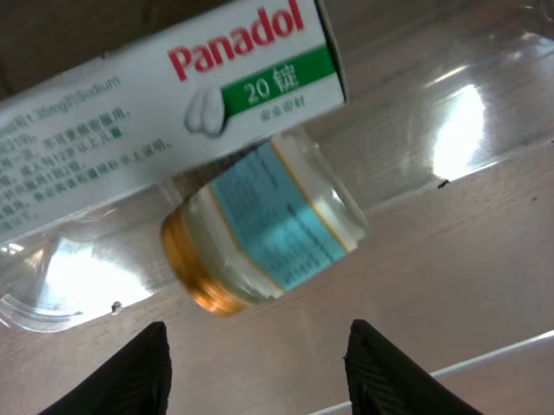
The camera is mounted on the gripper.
Depth to the point at (x=427, y=168), please. Report lengths in meters.
Answer: 0.148 m.
Depth to the point at (x=332, y=339), please. Report lengths in meters.
Answer: 0.197 m.
Depth to the point at (x=483, y=21), please. Report lengths in meters.
Answer: 0.121 m.
